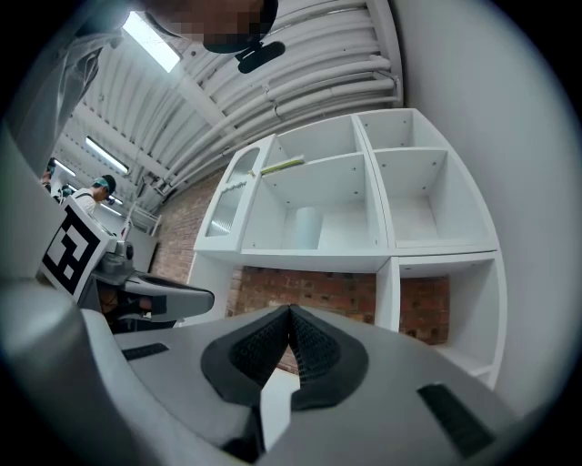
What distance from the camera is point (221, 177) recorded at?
57.79 inches

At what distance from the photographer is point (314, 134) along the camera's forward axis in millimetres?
599

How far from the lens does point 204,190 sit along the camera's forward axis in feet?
5.09

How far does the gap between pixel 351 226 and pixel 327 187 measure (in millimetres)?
183

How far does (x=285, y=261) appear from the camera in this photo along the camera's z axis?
1.393ft

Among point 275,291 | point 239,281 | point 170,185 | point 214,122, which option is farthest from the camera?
point 170,185

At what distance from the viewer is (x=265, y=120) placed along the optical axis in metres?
1.03

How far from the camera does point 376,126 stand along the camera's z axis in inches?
18.92

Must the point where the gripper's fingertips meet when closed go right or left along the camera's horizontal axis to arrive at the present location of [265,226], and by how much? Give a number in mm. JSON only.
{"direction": "left", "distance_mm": 96}

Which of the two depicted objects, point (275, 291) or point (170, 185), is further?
point (170, 185)

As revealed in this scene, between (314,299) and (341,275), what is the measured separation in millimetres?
155

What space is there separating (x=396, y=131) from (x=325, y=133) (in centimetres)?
35.1

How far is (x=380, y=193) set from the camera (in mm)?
292

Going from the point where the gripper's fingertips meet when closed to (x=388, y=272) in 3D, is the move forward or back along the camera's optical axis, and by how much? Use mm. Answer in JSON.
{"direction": "forward", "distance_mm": 143}

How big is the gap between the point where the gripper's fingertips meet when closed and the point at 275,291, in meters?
0.58

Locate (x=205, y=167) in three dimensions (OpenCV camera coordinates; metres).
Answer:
(-1.224, -0.937, 1.640)

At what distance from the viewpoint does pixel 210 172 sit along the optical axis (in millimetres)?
1735

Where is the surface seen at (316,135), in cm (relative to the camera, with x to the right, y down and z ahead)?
(12.2, -50.2, 60.2)

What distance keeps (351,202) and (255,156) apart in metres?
0.51

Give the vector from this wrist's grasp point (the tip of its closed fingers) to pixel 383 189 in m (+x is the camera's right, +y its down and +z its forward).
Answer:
(0.231, -0.162, 0.185)

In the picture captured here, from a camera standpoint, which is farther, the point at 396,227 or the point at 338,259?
the point at 396,227

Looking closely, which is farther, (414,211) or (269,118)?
(269,118)

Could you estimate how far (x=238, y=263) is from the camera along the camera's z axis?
664 mm

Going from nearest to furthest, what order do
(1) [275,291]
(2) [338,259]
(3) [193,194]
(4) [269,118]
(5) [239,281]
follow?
(2) [338,259]
(1) [275,291]
(5) [239,281]
(4) [269,118]
(3) [193,194]

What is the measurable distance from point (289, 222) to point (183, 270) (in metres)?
1.15

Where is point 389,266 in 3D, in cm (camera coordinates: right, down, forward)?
(20.1, 6.6, 24.4)

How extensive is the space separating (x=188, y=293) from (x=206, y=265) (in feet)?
1.82
